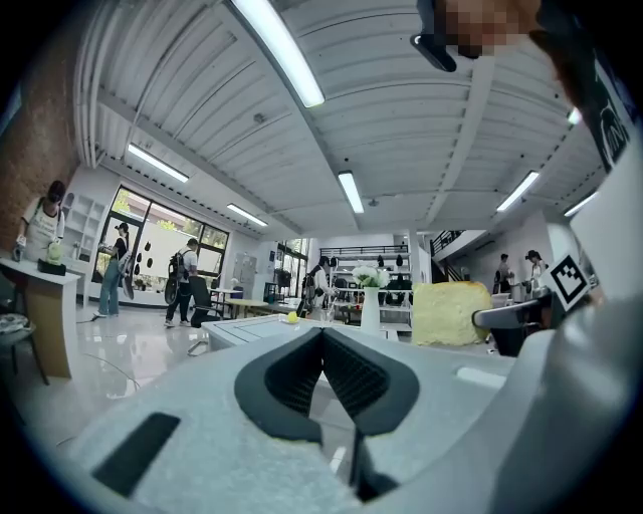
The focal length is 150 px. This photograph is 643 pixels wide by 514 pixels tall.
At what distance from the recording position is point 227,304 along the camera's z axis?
1848 millimetres

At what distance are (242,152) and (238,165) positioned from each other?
0.345m

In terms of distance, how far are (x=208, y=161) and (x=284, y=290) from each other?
4.694 m

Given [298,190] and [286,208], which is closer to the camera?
[298,190]

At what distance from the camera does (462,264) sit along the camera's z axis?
17.076 ft

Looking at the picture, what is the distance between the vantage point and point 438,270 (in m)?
6.341

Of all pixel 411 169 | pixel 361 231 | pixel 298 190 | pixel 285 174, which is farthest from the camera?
pixel 361 231

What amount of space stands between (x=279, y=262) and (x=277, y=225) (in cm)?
132.2

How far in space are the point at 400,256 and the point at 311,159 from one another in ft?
8.854

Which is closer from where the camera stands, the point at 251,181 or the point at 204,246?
the point at 251,181

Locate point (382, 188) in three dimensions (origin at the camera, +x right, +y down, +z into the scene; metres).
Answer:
(1.183, -1.249, 2.683)

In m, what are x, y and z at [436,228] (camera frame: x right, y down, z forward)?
(3.082, -0.653, 3.453)

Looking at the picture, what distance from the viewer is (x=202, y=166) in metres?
1.992

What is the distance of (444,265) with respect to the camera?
627.9cm

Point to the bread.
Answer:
(451,313)

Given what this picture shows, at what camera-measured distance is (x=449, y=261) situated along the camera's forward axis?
6.026 metres

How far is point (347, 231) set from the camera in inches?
173.11

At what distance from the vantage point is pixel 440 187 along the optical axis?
231.9 centimetres
